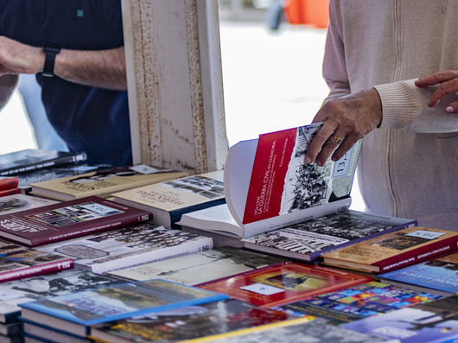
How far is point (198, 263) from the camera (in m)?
3.650
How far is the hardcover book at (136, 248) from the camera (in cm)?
374.5
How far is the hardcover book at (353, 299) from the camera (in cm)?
344.9
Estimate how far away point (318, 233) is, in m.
3.735
